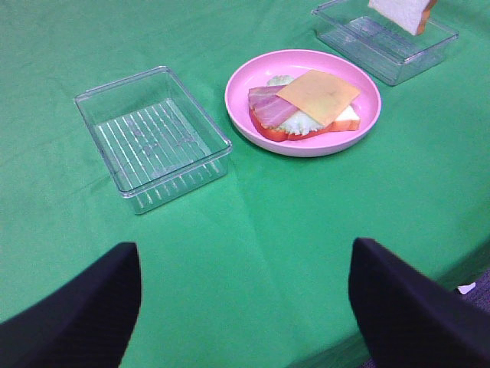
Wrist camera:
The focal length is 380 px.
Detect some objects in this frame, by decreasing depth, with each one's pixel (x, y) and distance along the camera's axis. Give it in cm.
1. clear plastic tray: [352, 28]; 68.4 cm
2. pink plate: [256, 71]; 57.3 cm
3. white lettuce piece: [277, 80]; 54.6 cm
4. orange cheese slice: [323, 96]; 51.1 cm
5. clear plastic tray: [157, 144]; 50.2 cm
6. ham slice: [271, 110]; 50.0 cm
7. bread slice: [348, 119]; 49.4 cm
8. white lettuce piece: [299, 123]; 48.8 cm
9. tomato slice: [276, 135]; 48.5 cm

